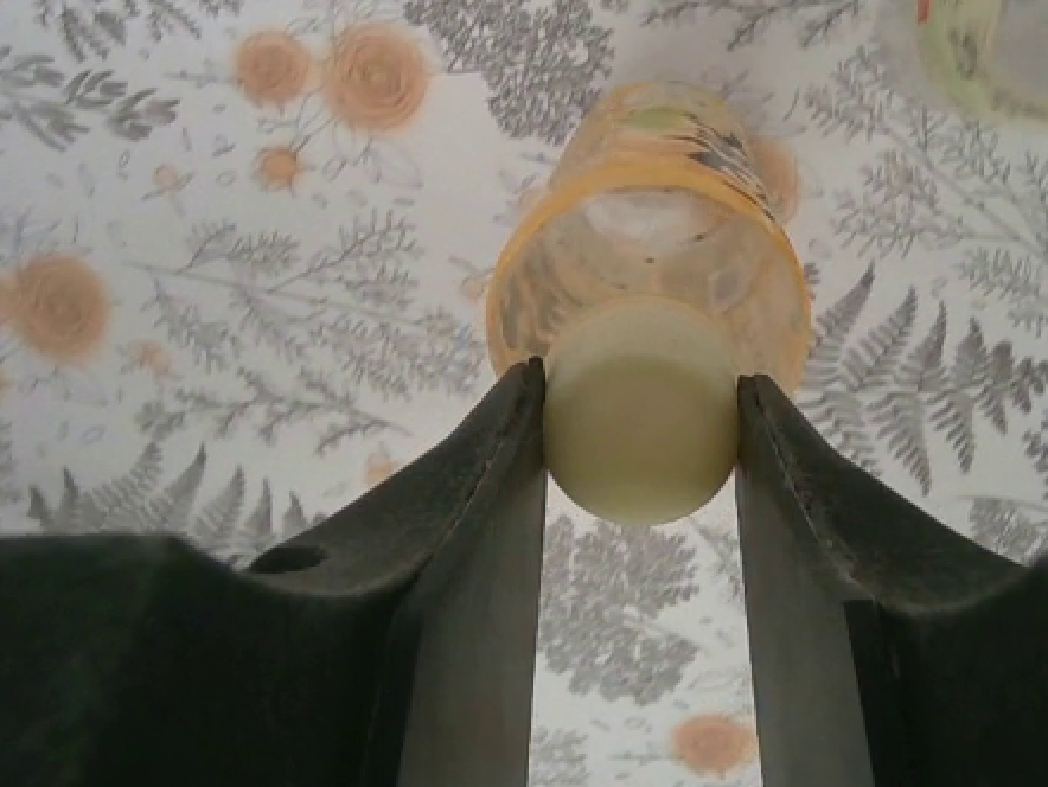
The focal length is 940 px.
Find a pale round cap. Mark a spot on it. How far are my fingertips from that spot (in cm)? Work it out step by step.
Where the fingertips would meet: at (645, 386), depth ≈ 14.9 cm
Pale round cap: at (638, 434), depth ≈ 13.8 cm
Forward = object depth - fingertip depth = 13.8 - 14.9 = -1.1 cm
Right of the fingertips ≈ -0.1 cm
Down from the fingertips ≈ 0.6 cm
Straight-line distance = √(forward² + right² + down²) = √((-1.1)² + (-0.1)² + 0.6²) = 1.3 cm
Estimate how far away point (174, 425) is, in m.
0.40
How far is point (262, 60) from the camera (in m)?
0.36
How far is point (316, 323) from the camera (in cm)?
37.9
